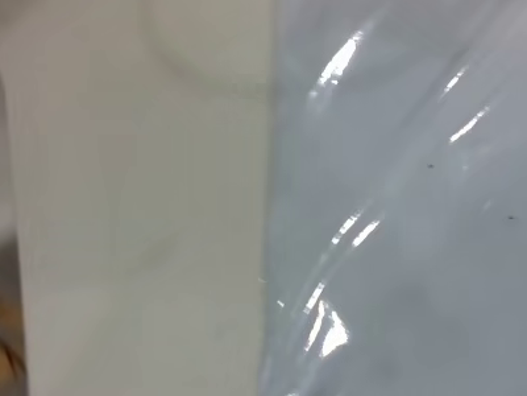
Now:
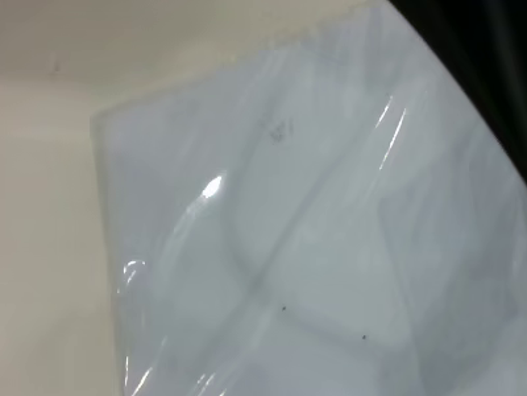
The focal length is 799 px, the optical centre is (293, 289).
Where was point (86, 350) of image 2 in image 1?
[147, 196]
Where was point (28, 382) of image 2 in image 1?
[110, 241]
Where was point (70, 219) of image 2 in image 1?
[99, 97]
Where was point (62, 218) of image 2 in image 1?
[92, 99]
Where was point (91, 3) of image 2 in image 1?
out of view
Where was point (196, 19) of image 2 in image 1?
out of view
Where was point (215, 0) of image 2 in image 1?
out of view
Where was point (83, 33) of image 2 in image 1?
out of view
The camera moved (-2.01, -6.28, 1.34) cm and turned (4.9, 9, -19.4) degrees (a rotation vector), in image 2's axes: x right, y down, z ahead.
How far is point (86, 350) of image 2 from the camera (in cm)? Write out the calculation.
Match in image 1: (147, 196)
Lens distortion: small
Without the rotation = (147, 196) rotated by (-4.9, -9, 19.4) degrees = (46, 195)
Parallax in y = 195 - 350 = -155 px
Pixels from centre = 195 - 289 = -94 px
Depth = (focal length * move down - pixels from centre * move ahead) / parallax = (799 * (-6.28) - (-94) * 1.34) / (-155) = (-5017.72 - (-125.96)) / (-155) = -4891.76 / (-155) = 31.6 cm
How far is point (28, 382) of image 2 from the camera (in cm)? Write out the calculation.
Match in image 1: (110, 241)
Lens distortion: small
Without the rotation = (110, 241) rotated by (-4.9, -9, 19.4) degrees = (-8, 225)
Parallax in y = 225 - 382 = -157 px
Pixels from centre = 225 - 289 = -64 px
Depth = (focal length * move down - pixels from centre * move ahead) / parallax = (799 * (-6.28) - (-64) * 1.34) / (-157) = (-5017.72 - (-85.76)) / (-157) = -4931.96 / (-157) = 31.4 cm
